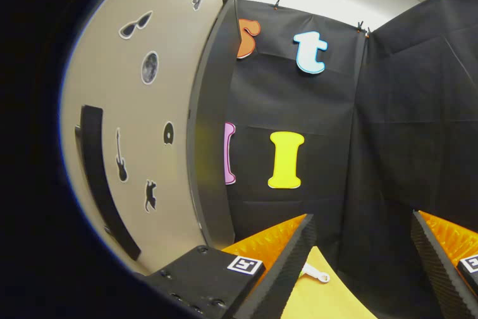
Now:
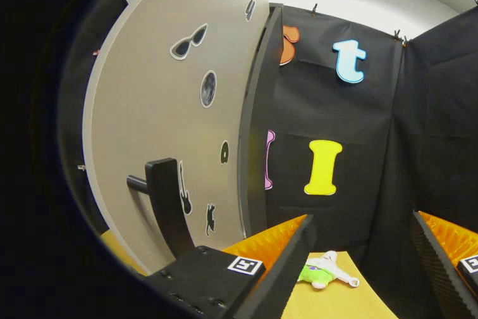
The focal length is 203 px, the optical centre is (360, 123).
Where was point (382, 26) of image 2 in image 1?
[346, 18]
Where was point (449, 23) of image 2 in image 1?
[411, 11]
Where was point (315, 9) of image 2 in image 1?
[278, 3]
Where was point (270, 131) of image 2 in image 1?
[230, 124]
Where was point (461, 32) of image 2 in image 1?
[421, 19]
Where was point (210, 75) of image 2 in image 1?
[151, 55]
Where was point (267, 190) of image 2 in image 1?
[229, 184]
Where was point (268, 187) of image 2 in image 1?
[230, 182]
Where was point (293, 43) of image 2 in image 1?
[254, 36]
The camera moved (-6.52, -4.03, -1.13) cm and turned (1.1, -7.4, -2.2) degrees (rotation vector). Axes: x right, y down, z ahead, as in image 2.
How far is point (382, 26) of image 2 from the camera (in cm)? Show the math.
Match in image 1: (346, 18)
Lens distortion: too large to triangulate
Depth by eye ≈ 130.0 cm
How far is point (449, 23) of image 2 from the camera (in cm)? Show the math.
Match in image 1: (411, 11)
Lens distortion: too large to triangulate
Depth by eye ≈ 85.5 cm
